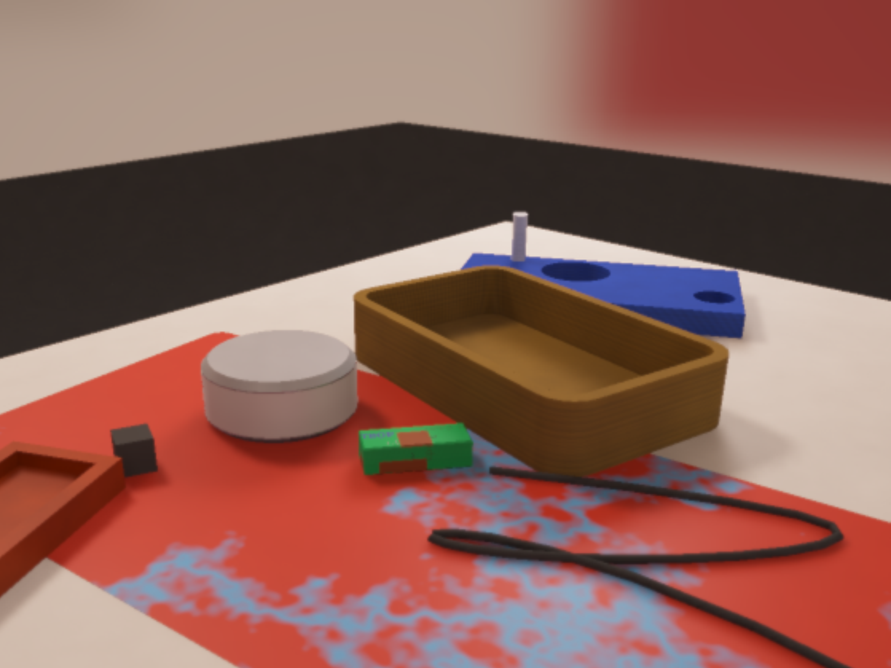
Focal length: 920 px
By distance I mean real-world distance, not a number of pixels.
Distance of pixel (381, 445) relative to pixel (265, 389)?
About 7 centimetres
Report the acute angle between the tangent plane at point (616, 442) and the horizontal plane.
About 90°
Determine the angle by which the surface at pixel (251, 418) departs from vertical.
About 0°
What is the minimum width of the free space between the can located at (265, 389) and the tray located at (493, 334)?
About 3 centimetres
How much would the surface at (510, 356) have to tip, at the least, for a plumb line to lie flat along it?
About 90°
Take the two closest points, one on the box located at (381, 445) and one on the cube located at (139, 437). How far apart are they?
About 10 centimetres
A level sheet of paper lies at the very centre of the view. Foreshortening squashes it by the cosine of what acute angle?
About 70°
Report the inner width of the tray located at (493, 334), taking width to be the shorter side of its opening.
About 11 centimetres
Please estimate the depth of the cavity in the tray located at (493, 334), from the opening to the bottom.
About 3 centimetres
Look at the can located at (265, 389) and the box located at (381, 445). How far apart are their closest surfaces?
About 3 centimetres
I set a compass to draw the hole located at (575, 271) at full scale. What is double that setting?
About 5 centimetres
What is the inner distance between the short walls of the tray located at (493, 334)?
About 19 centimetres
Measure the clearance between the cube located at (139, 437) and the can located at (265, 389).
About 4 centimetres
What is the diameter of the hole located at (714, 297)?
About 3 centimetres
